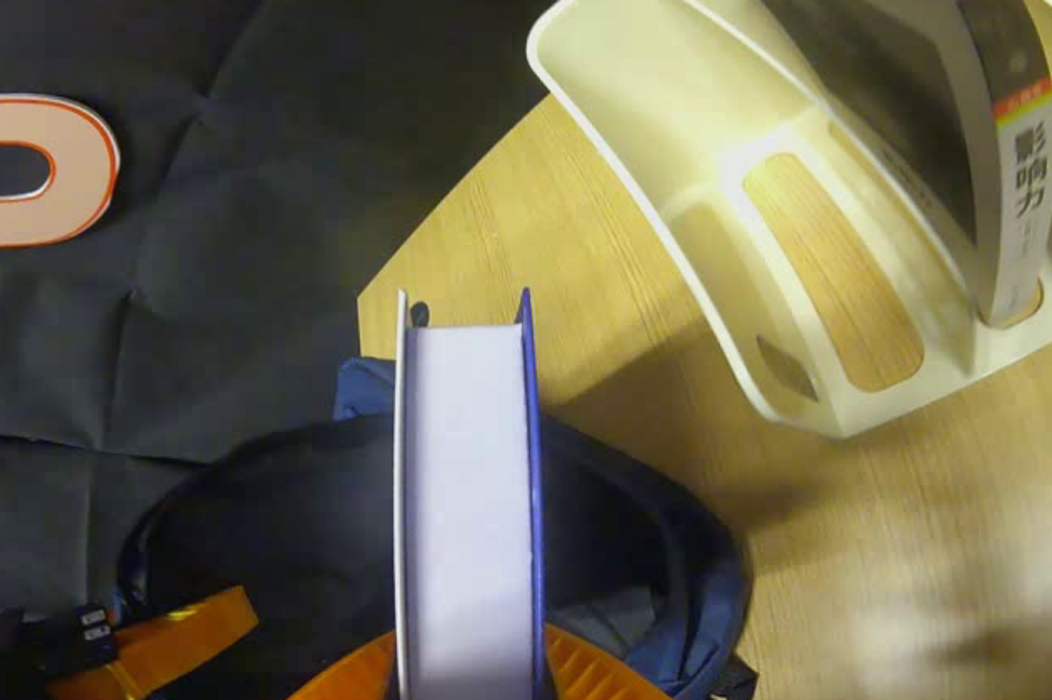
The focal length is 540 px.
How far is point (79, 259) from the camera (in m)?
0.53
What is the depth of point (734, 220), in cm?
29.9
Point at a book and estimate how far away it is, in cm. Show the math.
Position in the image: (467, 574)
Edges: (396, 576), (539, 572)
Apparent size = √((539 − 396)² + (576 − 572)²) = 143 px
Real size ≈ 3.2 cm
Distance = focal length × real size / apparent size = 540 × 3.2 / 143 = 12.1 cm
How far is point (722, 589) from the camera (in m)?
0.27
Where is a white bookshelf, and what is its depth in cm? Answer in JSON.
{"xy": [712, 109], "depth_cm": 25.6}
